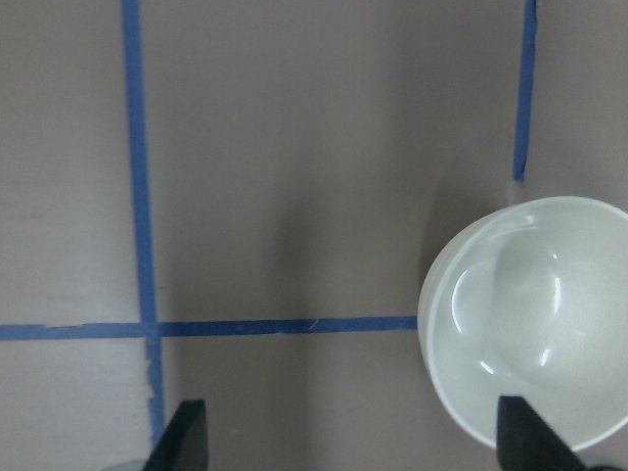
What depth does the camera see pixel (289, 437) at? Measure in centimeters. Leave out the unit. 32.4
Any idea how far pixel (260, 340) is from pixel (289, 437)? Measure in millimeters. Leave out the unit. 73
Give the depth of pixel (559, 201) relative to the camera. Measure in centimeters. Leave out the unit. 24.8
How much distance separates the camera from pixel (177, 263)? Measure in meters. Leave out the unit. 0.296
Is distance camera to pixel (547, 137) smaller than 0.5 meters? yes
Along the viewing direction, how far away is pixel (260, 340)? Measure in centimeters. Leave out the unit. 31.0
